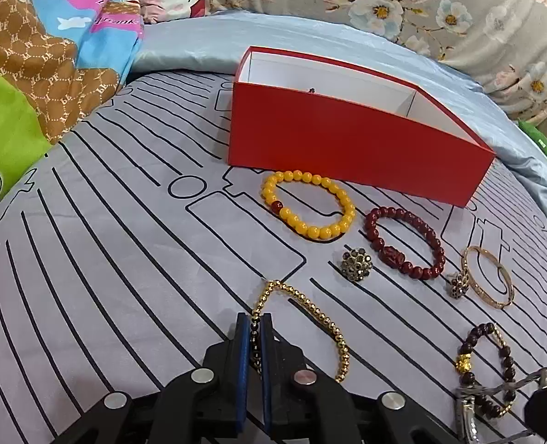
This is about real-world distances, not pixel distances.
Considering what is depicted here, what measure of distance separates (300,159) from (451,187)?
0.140 m

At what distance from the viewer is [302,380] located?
0.072 m

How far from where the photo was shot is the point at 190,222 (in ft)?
0.529

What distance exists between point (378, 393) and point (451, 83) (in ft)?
3.733

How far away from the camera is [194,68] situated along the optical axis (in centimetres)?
36.4

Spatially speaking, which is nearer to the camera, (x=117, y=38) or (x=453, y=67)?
(x=117, y=38)

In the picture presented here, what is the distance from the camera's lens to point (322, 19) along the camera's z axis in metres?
0.915

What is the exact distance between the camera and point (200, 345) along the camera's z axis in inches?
4.45

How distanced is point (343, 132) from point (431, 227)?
0.100m

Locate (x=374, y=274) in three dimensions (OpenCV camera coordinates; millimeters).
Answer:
(60, 30, 159)

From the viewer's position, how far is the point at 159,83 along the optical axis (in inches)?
12.96

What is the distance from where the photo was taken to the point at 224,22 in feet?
2.221

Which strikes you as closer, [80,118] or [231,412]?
[231,412]

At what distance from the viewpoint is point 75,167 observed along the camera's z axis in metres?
0.182

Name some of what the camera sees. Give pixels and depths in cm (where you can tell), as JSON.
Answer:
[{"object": "bed", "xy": [92, 270], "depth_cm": 12.6}, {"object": "small gold bead bracelet", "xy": [311, 311]}]

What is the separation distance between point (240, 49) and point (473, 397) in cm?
48.5

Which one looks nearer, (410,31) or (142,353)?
(142,353)

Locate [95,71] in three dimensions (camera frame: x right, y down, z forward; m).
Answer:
(-0.245, -0.223, 0.303)
